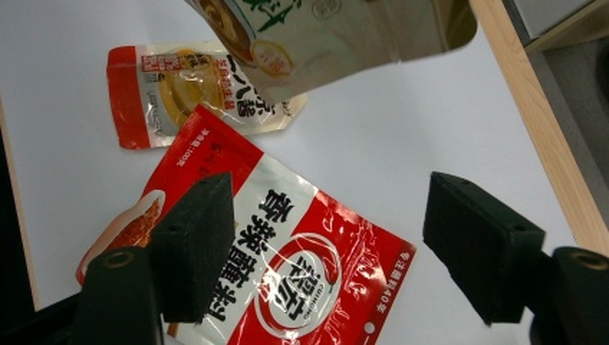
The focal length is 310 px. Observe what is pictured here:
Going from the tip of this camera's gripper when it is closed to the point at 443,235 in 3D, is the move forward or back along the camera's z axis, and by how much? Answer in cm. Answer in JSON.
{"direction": "back", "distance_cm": 2.3}

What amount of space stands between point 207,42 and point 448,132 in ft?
0.86

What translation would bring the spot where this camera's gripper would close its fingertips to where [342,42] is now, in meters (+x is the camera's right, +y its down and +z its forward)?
(0.011, -0.072, 0.045)

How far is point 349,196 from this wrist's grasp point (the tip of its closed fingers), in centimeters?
17.9

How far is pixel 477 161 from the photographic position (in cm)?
33.9

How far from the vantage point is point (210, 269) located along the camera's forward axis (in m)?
0.08

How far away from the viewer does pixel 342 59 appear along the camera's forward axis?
0.17 m

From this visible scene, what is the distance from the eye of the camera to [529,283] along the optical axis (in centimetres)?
6.8

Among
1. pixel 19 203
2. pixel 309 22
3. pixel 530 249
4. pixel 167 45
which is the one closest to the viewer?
pixel 530 249

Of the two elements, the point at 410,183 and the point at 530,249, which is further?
the point at 410,183

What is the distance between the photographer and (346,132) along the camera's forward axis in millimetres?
303

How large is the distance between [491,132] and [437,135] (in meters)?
0.08

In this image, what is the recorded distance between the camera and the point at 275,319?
0.796 feet

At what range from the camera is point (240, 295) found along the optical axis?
0.24 m

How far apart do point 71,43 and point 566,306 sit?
33.5cm

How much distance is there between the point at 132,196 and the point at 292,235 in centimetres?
12.9

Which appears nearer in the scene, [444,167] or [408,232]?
[408,232]

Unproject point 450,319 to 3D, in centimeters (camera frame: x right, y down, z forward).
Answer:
(13.5, 13.7, 28.7)

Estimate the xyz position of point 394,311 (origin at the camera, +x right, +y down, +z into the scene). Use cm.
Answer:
(8.0, 12.3, 27.5)

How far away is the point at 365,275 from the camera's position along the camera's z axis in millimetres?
264

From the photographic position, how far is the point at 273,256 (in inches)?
9.97

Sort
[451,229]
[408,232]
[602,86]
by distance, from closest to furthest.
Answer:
[451,229] → [408,232] → [602,86]

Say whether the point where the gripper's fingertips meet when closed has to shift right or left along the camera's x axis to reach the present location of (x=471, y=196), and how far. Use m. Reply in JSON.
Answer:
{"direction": "right", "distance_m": 0.035}

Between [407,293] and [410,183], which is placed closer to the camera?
[407,293]

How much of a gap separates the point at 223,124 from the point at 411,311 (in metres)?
0.23

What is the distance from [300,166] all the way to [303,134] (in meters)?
0.03

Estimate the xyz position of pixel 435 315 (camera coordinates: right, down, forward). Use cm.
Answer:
(12.1, 13.1, 28.4)
